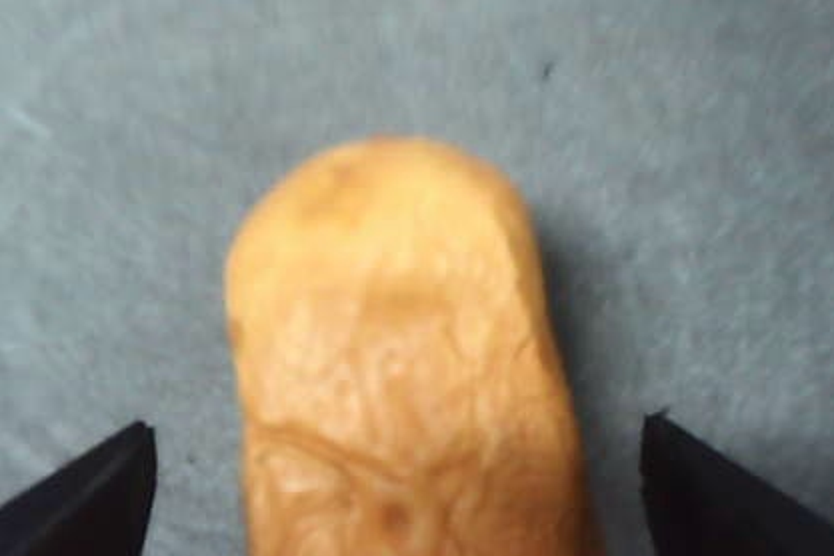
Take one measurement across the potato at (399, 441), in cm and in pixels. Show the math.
True size ~ 4.1 cm
Opposite edges: (243, 471), (572, 410)
Size in the image = sqrt((572 - 243)**2 + (471 - 410)**2) = 335 px
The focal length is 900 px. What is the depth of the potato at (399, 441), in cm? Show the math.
Distance from the camera = focal length * true size / size in the image = 900 * 4.1 / 335 = 11.0 cm
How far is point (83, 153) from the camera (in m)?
0.173
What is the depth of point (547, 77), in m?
0.179
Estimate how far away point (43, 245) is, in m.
0.169
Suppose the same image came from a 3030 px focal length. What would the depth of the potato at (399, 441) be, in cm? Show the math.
Distance from the camera = focal length * true size / size in the image = 3030 * 4.1 / 335 = 37.1 cm
